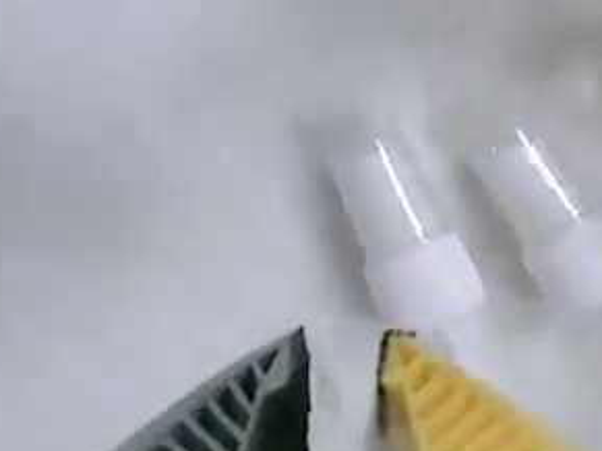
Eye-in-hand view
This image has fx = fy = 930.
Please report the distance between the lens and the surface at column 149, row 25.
around 208mm
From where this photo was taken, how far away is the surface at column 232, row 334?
around 206mm
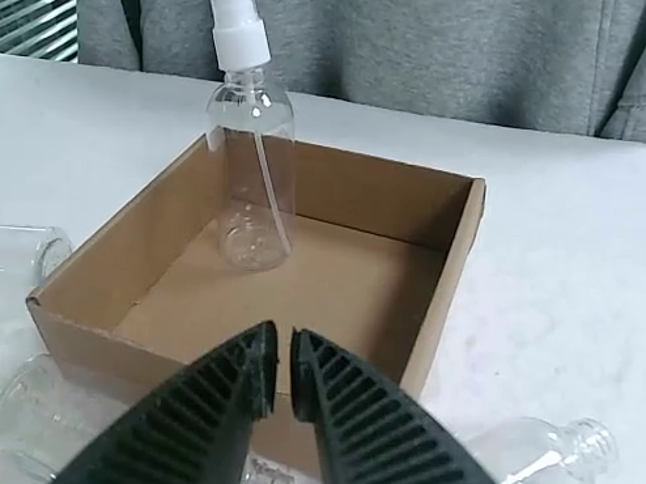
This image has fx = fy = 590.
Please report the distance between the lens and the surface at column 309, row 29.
around 436mm
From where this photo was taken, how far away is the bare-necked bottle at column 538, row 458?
around 230mm
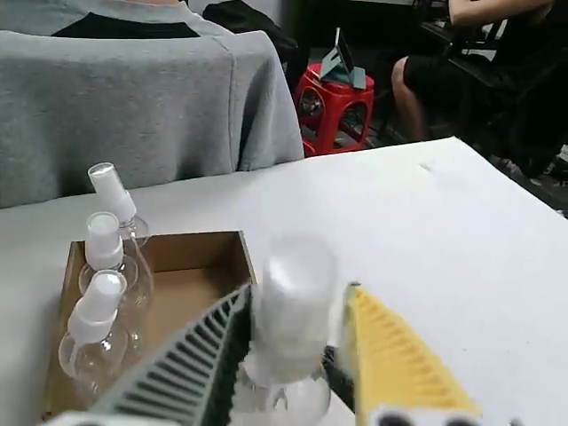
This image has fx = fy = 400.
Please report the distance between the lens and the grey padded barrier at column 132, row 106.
around 423mm
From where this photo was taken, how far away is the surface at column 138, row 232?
around 321mm
